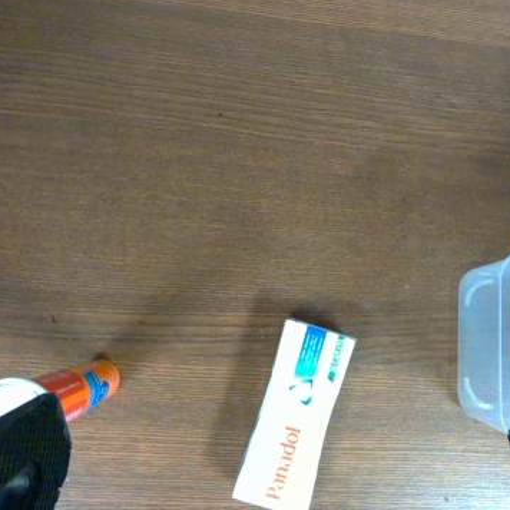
> How far is the white cap beyond where the jaws currently end, along the gripper axis? Use inches.
2.9 inches
> Whether the white cap is to the gripper's right. Answer yes or no.
no
